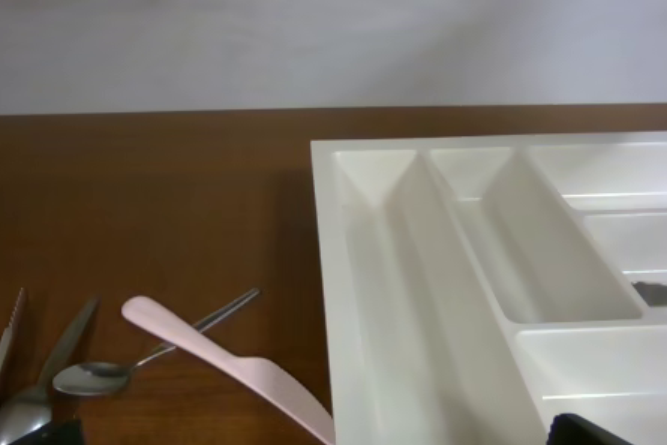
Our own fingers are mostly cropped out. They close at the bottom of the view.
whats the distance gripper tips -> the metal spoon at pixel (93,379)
22.7 centimeters
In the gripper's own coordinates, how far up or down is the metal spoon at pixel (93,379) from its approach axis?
10.7 centimeters down
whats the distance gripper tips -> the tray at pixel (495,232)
34.4 centimeters
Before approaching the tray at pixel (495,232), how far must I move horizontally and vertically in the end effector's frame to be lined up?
14.5 centimeters right, 7.6 centimeters down
